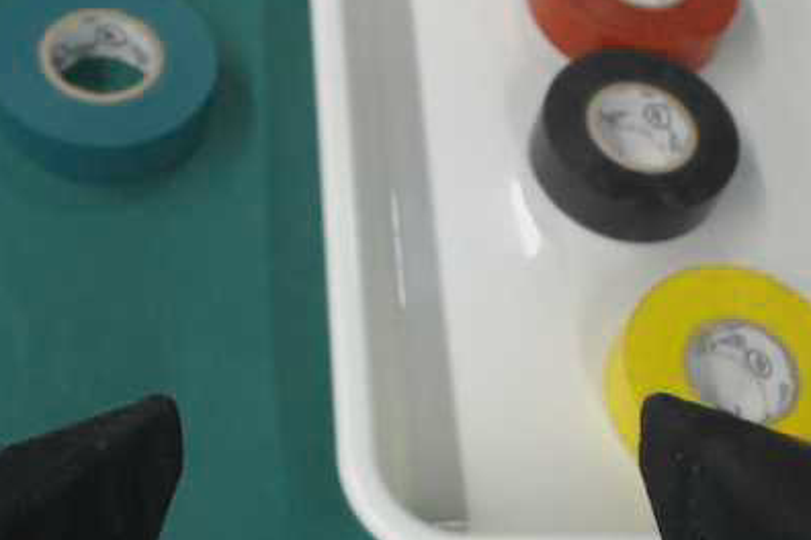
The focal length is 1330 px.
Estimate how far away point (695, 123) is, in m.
0.432
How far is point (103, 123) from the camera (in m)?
0.392
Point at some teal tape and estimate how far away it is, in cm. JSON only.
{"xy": [91, 19], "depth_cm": 41.1}
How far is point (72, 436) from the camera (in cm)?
13.5
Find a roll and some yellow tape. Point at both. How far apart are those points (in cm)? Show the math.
Roll: at (635, 142), depth ≈ 44.1 cm
Yellow tape: at (721, 336), depth ≈ 39.9 cm
Offset across the image ≈ 6.9 cm
Depth offset = 44.1 - 39.9 = 4.2 cm
Total distance = √(offset across the image² + depth offset²) = √(6.9² + 4.2²) = 8.1 cm
